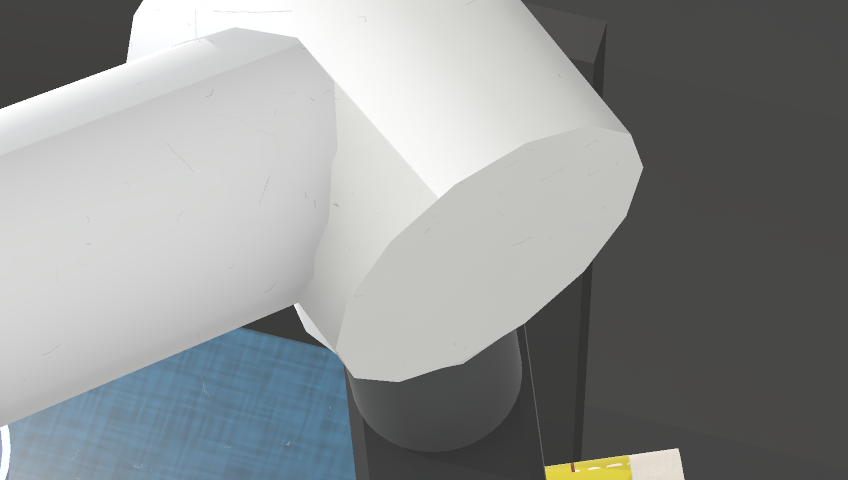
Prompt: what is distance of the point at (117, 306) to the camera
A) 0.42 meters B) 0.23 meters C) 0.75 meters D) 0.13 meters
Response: C

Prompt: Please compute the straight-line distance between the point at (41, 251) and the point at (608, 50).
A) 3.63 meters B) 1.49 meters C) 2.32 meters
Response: B

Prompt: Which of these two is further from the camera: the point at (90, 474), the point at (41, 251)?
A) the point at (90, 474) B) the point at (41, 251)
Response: A

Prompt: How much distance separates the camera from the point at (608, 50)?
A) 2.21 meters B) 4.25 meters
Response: A

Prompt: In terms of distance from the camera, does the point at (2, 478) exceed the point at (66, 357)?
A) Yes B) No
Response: A

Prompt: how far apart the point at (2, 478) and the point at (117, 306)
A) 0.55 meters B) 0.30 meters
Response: A

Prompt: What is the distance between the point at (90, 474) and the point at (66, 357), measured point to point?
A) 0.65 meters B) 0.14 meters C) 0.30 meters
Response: A

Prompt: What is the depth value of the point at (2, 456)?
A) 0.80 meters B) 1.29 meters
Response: B

